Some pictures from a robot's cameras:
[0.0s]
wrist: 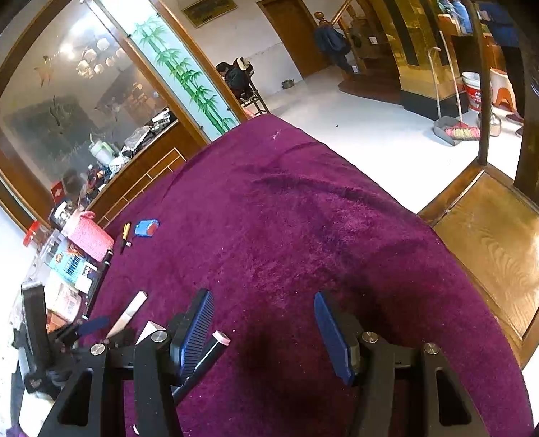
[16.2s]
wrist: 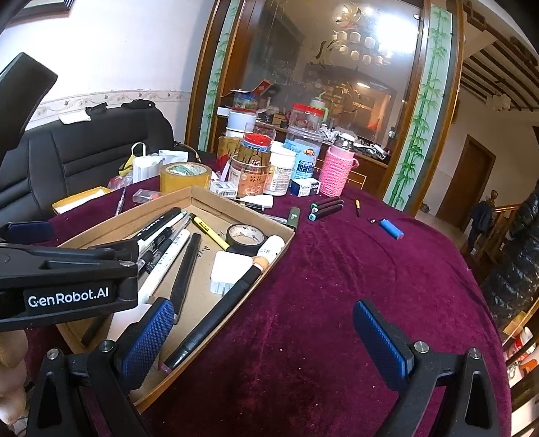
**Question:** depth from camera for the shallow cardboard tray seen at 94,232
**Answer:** 22 cm.

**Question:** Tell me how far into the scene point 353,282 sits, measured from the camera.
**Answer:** 30 cm.

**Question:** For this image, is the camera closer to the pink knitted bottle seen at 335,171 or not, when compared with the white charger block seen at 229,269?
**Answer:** No.

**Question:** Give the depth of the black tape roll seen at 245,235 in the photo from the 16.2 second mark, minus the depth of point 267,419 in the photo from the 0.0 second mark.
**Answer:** 22 cm.

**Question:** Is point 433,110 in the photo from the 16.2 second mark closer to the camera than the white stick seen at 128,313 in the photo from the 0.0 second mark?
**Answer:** No.

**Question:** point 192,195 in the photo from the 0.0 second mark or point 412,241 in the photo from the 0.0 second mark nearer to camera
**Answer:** Point 412,241 in the photo from the 0.0 second mark.

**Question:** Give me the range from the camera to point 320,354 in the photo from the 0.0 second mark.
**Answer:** 12 cm.

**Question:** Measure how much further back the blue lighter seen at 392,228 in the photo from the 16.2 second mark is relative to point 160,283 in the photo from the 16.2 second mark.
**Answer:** 29 cm.

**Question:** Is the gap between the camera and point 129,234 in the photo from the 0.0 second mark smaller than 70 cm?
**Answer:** Yes.

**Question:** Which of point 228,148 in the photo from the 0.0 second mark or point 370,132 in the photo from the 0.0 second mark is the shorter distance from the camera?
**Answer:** Point 228,148 in the photo from the 0.0 second mark.

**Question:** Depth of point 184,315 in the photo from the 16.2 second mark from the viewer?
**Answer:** 19 cm.

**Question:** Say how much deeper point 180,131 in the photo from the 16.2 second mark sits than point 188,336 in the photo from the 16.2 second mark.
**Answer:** 156 cm.

